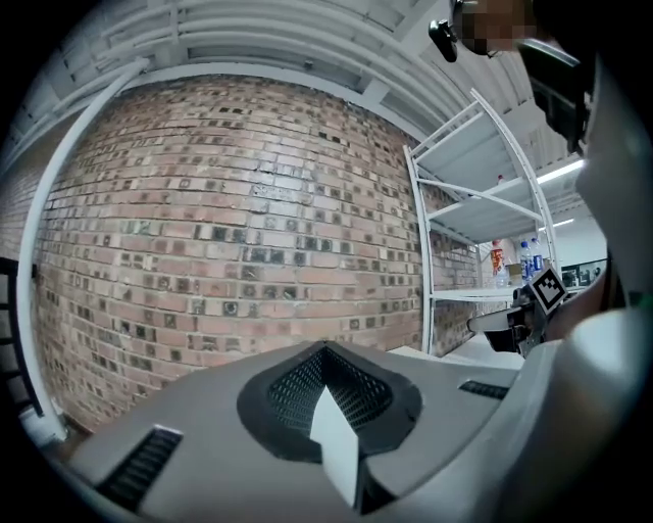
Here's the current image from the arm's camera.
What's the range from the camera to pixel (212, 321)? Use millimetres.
409 mm
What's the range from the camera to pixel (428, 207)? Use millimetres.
897 mm
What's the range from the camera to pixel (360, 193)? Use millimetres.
699 mm
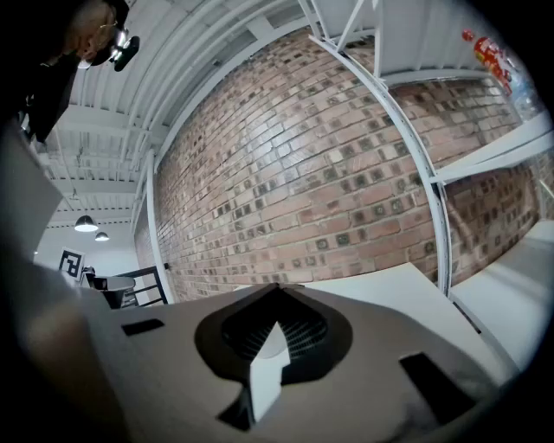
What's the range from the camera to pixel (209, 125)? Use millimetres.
807 mm
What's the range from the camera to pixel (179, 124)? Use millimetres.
1067 mm
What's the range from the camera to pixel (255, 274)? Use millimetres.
646 mm
